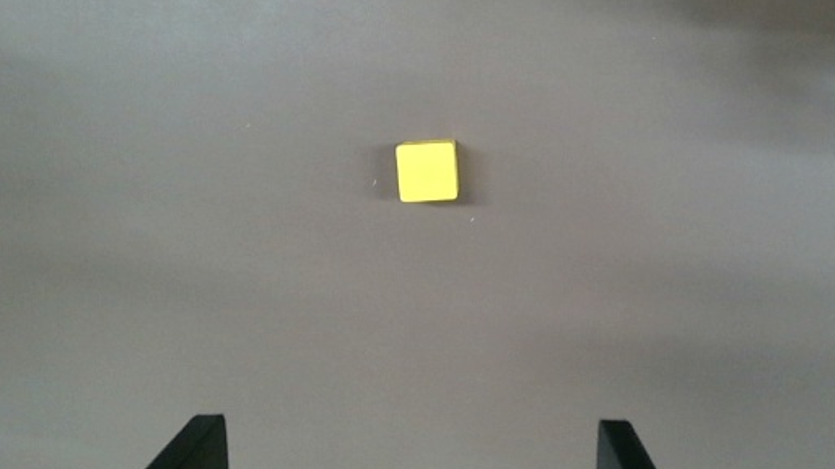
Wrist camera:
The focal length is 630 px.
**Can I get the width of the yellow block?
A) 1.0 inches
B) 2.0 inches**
B

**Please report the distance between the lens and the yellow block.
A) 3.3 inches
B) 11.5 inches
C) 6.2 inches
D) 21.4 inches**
D

